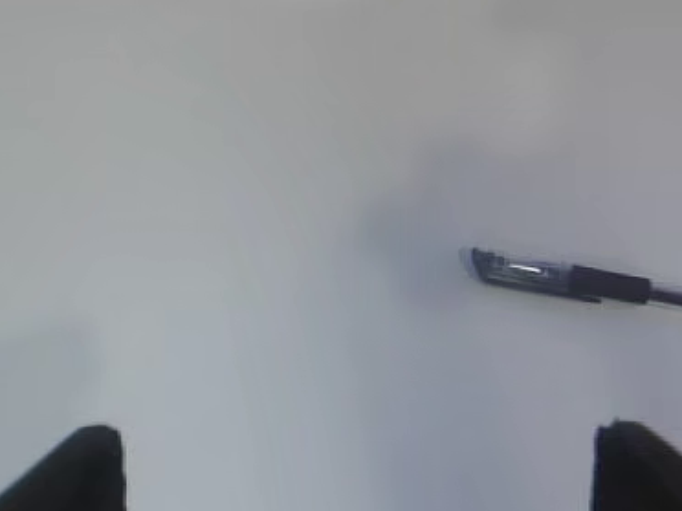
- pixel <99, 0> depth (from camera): 37.4 cm.
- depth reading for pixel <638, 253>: 35.2 cm.
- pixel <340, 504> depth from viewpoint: 32.4 cm.
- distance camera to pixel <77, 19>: 37.2 cm.
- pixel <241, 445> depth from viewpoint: 32.8 cm.
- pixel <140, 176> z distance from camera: 35.4 cm.
